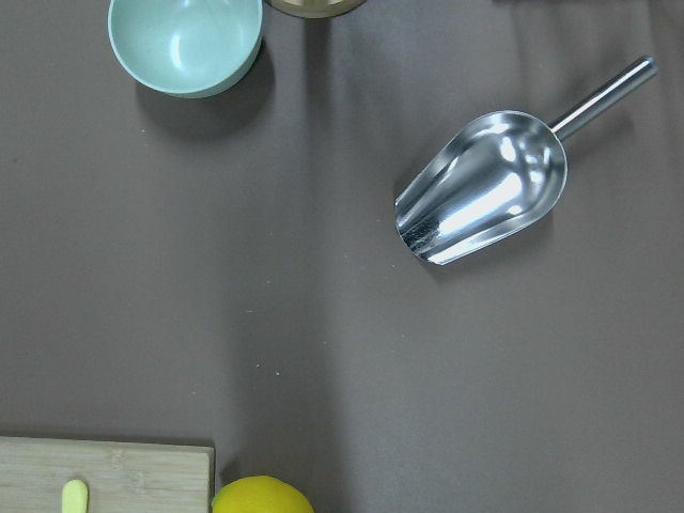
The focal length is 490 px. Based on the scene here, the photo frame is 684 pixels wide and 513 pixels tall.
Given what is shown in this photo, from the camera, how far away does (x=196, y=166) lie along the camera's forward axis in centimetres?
46.6

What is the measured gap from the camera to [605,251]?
17.01 inches

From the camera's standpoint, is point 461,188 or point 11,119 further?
point 11,119

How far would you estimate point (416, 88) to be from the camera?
455 millimetres

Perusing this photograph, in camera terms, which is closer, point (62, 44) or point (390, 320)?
point (390, 320)

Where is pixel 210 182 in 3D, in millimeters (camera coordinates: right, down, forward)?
(-125, -68, 464)

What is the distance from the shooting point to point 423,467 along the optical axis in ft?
1.42

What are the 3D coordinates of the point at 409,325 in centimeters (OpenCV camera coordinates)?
(5.9, 6.3, 44.1)

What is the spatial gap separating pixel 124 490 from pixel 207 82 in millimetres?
374

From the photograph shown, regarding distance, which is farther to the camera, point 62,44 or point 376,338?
point 62,44

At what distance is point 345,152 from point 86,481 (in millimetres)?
376

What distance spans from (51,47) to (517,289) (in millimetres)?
503

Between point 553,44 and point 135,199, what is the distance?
412mm

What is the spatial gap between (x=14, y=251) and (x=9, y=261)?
0.01 meters

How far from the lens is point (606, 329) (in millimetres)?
427

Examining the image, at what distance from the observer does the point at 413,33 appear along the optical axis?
459mm

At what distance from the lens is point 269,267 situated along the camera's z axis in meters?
0.45

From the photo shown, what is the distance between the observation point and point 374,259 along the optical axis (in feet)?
1.47

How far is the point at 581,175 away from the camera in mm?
438

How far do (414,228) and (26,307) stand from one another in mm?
373

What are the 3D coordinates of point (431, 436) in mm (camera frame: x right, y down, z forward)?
(77, 159, 433)
